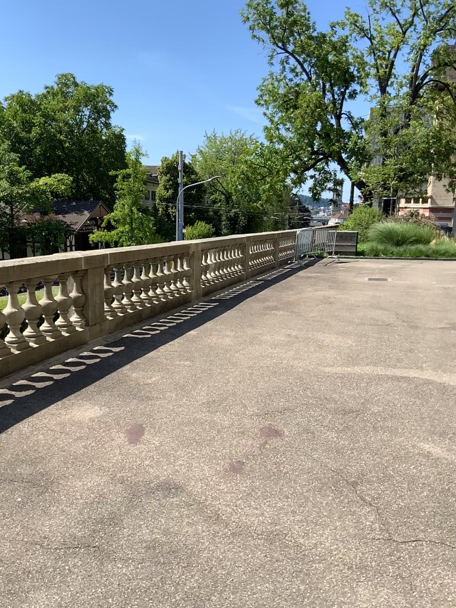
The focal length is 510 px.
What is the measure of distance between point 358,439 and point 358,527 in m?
1.03

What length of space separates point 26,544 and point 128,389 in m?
2.19

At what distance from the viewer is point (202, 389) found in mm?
4523

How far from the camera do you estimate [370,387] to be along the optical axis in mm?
4430

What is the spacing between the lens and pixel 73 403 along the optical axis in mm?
4184

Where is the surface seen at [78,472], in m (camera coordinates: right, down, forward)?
(-0.89, 1.05, 3.03)

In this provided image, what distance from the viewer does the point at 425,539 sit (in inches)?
93.2

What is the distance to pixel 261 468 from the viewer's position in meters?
3.05

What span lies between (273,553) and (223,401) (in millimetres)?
1971

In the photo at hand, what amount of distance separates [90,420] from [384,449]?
6.97ft

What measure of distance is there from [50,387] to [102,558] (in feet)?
8.36

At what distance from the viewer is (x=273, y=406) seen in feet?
13.4

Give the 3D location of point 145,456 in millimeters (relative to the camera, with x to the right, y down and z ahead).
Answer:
(-522, 1008, 3211)

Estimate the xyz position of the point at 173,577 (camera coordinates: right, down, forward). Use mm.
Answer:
(-226, 1176, 2125)

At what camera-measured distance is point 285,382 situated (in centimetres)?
467

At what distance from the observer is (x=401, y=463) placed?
310 cm

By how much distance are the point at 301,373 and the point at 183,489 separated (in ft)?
7.64

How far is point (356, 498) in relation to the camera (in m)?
2.71
